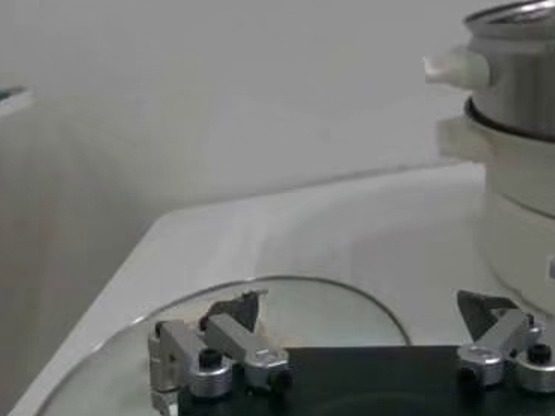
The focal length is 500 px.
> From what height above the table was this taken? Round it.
~10 inches
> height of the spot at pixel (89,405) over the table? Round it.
~0 inches
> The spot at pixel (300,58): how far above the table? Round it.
~7 inches
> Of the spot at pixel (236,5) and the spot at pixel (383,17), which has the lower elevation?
The spot at pixel (383,17)
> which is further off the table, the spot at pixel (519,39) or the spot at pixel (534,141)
The spot at pixel (519,39)
